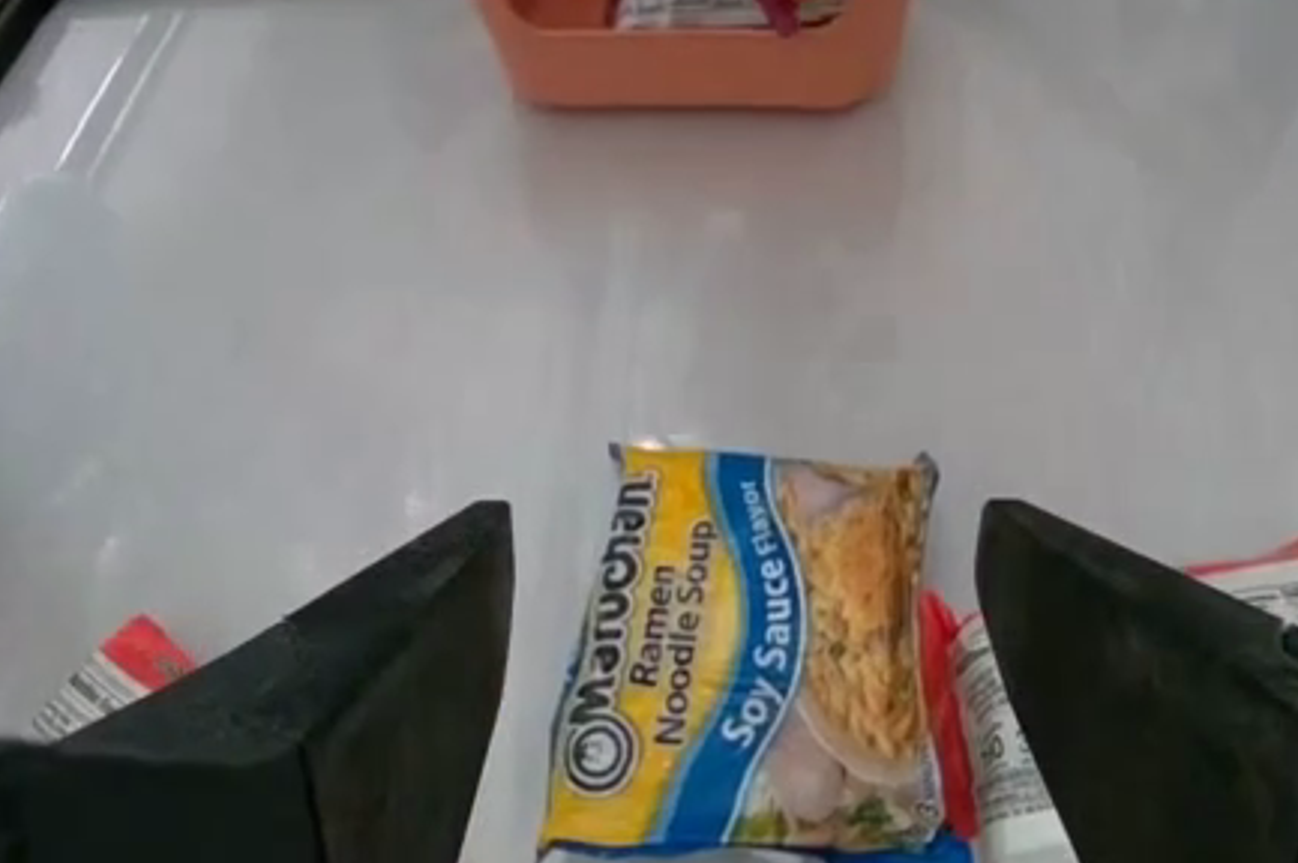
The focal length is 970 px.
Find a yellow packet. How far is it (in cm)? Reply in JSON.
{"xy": [747, 639], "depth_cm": 27.4}
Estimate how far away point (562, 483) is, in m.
0.344
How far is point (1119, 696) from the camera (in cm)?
7.9
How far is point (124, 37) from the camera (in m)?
0.538
